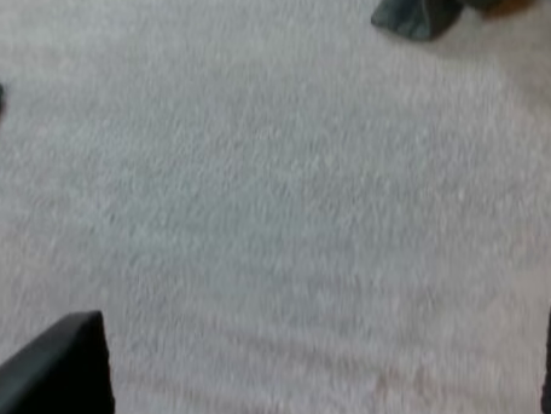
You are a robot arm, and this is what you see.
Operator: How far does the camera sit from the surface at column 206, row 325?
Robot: That's 0.450 m.
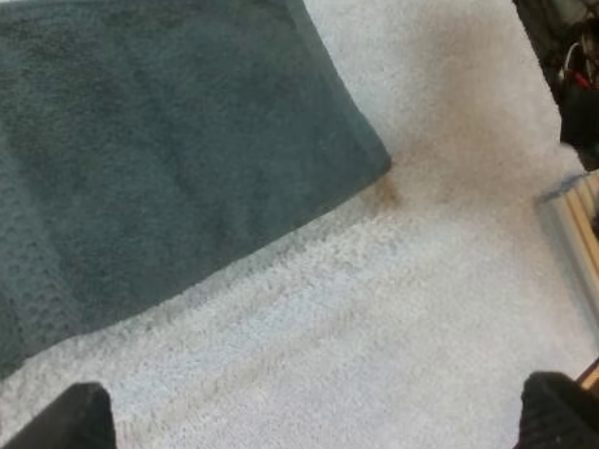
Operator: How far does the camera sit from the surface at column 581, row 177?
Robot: That's 0.647 m.
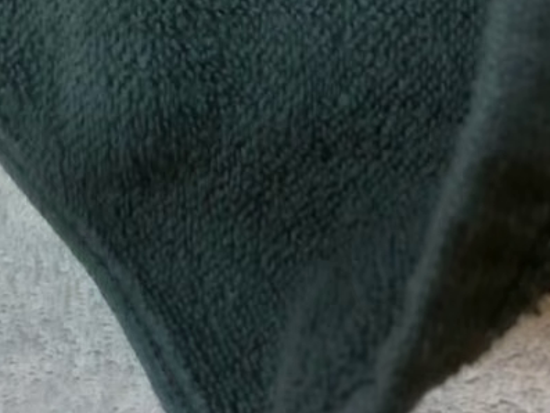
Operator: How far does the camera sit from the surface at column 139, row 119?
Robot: That's 0.138 m.
